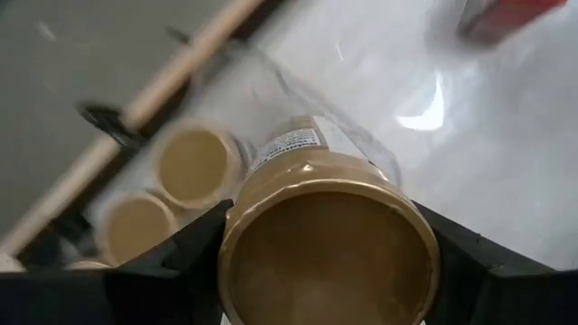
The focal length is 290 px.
Determine the 3D coordinates of the tan-lidded jar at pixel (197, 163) in the camera frame, defined as x forward, y left, z up, and express them in millimeters.
Answer: [206, 66, 1]
With axes x forward, y left, z up, give the vector in millimeters that goes from the camera to the tan lid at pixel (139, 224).
Answer: [208, 108, -42]
